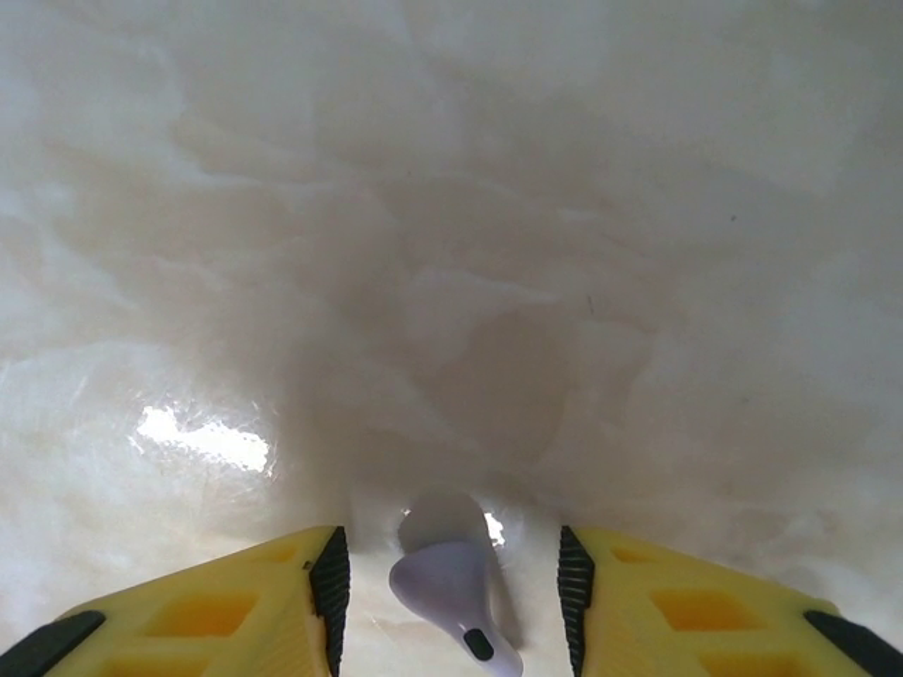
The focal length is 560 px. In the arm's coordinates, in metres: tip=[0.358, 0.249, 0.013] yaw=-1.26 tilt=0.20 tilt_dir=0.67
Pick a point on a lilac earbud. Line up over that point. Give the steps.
Lilac earbud: at (438, 581)
Where the gripper would land: (455, 554)
Offset right in the picture ≈ -0.002 m
Offset up in the picture ≈ 0.000 m
Picture right, in the arm's axes = (cos(yaw), sin(yaw)) = (cos(-1.26), sin(-1.26)) = (0.306, -0.952)
Picture up, in the arm's axes = (-sin(yaw), cos(yaw)) = (0.952, 0.306)
Move = offset right × picture right + offset up × picture up = -0.002 × (0.306, -0.952) + 0.000 × (0.952, 0.306) = (-0.001, 0.002) m
New position = tip + move = (0.358, 0.249) + (-0.001, 0.002) = (0.357, 0.251) m
Length of the move = √((-0.001)² + 0.002²) = 0.002 m
Lined up to begin with (within 0.02 m)? 0.002 < 0.02, so yes
